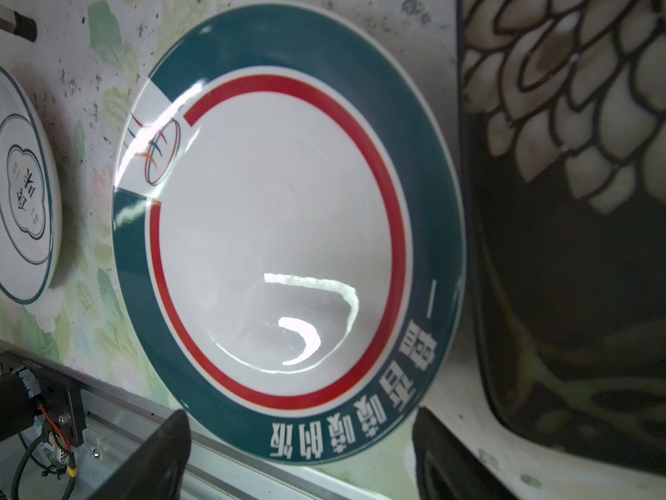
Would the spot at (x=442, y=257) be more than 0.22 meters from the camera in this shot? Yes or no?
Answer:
no
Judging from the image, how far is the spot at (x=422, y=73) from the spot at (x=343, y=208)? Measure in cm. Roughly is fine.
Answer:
6 centimeters
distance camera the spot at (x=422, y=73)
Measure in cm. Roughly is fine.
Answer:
12 centimeters
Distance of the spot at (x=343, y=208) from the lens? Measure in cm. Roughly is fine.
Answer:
13 centimeters
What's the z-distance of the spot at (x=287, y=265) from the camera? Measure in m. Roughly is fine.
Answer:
0.14 meters
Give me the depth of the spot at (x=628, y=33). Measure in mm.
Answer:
89 millimeters
